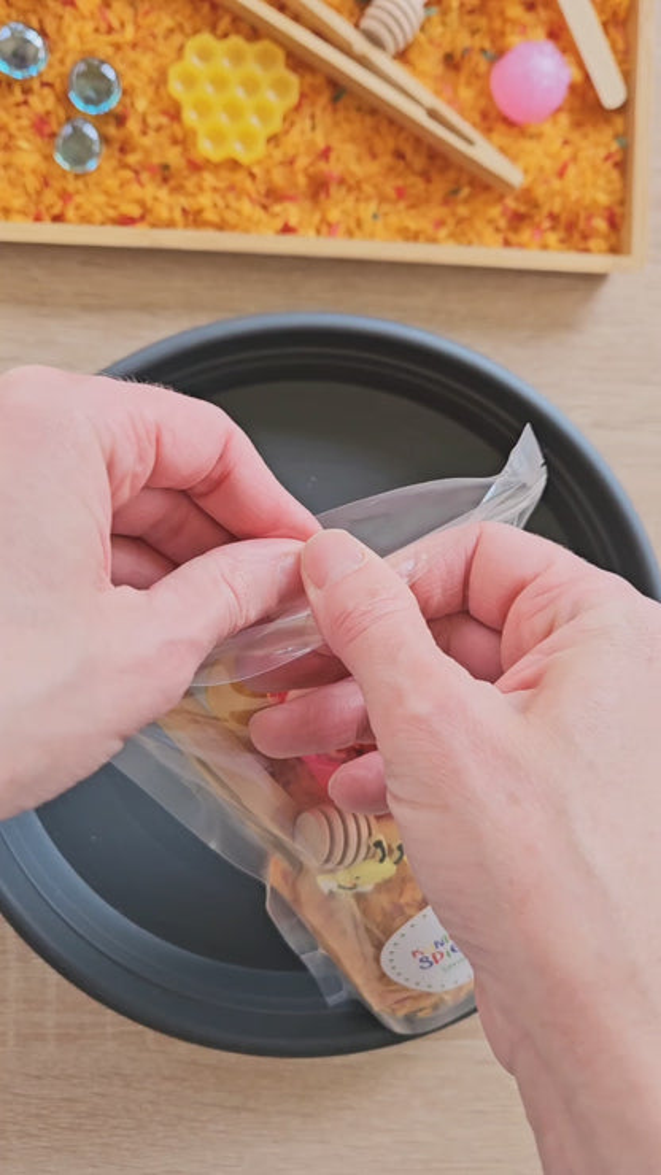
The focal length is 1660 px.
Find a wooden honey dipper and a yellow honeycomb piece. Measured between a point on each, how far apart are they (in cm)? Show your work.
Wooden honey dipper: at (332, 837), depth ≈ 50.8 cm
Yellow honeycomb piece: at (232, 94), depth ≈ 55.3 cm
Gap across the image ≈ 24.4 cm
Depth gap = 55.3 - 50.8 = 4.5 cm
Straight-line distance = √(gap across the image² + depth gap²) = √(24.4² + 4.5²) = 24.8 cm
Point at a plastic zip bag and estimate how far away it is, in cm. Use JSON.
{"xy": [291, 804], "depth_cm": 51.6}
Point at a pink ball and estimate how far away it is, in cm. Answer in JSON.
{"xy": [529, 81], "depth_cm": 55.7}
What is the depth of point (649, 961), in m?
0.400
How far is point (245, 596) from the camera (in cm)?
45.5
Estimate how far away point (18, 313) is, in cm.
55.2
